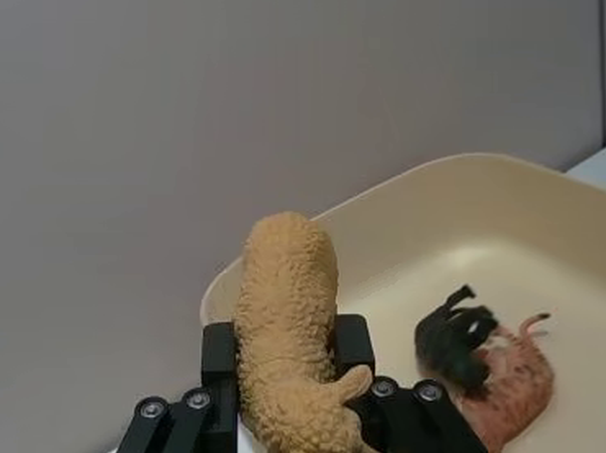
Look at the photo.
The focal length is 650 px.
Q: Let me check the distance from the spot at (302,316) to the spot at (30,89). (Unit: cm) Tell me briefly.
A: I'd say 21.8cm.
Q: Let me check the distance from the spot at (140,144) to the spot at (46,370). (Unit: cm) Tell me briefly.
A: I'd say 14.5cm.
Q: Let me check the distance from the spot at (158,231) to the spot at (192,288). (Unit: cm) Tell me briefly.
A: I'd say 4.9cm.
Q: What's the distance from my viewpoint to the spot at (30,89) in cm? Tell me briefly.
A: The spot at (30,89) sits about 31.4cm away.
